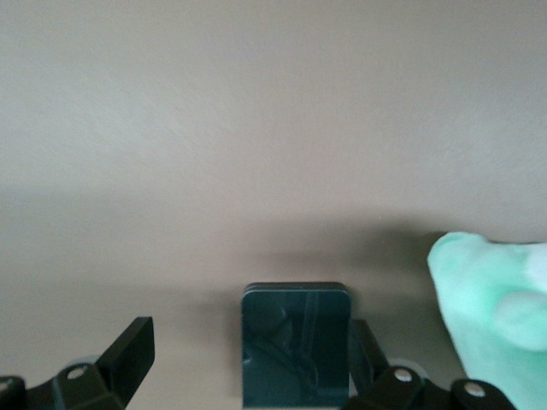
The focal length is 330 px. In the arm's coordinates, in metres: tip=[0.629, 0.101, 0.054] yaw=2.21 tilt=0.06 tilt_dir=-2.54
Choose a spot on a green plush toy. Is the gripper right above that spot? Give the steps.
Green plush toy: pixel (487, 299)
Where the gripper would land: (258, 293)
Gap right in the picture ≈ 0.112 m
Gap up in the picture ≈ 0.014 m
Picture right, in the arm's axes = (cos(yaw), sin(yaw)) = (cos(2.21), sin(2.21)) = (-0.597, 0.803)
Picture up, in the arm's axes = (-sin(yaw), cos(yaw)) = (-0.803, -0.597)
Move = gap right × picture right + gap up × picture up = 0.112 × (-0.597, 0.803) + 0.014 × (-0.803, -0.597) = (-0.078, 0.082) m
Goal = tip + move = (0.629, 0.101) + (-0.078, 0.082) = (0.551, 0.183) m
Length of the move = √((-0.078)² + 0.082²) = 0.113 m
Lined up (within 0.02 m)? 0.113 ≥ 0.02, so no
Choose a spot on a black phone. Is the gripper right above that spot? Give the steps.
Black phone: pixel (296, 342)
Where the gripper would land: (258, 293)
Gap right in the picture ≈ 0.024 m
Gap up in the picture ≈ -0.033 m
Picture right, in the arm's axes = (cos(yaw), sin(yaw)) = (cos(2.21), sin(2.21)) = (-0.597, 0.803)
Picture up, in the arm's axes = (-sin(yaw), cos(yaw)) = (-0.803, -0.597)
Move = gap right × picture right + gap up × picture up = 0.024 × (-0.597, 0.803) + (-0.033) × (-0.803, -0.597) = (0.012, 0.039) m
Goal = tip + move = (0.629, 0.101) + (0.012, 0.039) = (0.641, 0.140) m
Length of the move = √(0.012² + 0.039²) = 0.041 m
Lined up (within 0.02 m)? 0.041 ≥ 0.02, so no
